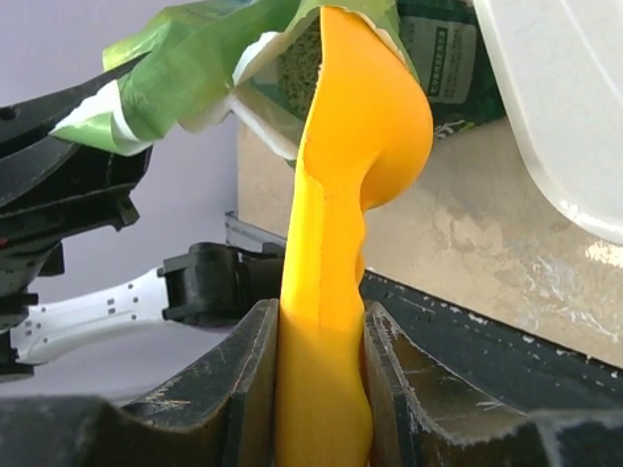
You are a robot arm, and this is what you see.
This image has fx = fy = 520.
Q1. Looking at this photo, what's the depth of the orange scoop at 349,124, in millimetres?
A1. 176 millimetres.

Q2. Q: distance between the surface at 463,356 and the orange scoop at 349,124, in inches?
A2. 10 inches.

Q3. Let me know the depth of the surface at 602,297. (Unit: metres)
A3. 0.27 metres.

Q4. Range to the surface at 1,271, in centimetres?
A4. 32 centimetres.

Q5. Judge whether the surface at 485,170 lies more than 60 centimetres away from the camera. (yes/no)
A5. No.

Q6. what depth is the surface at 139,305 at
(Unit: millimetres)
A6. 552 millimetres.

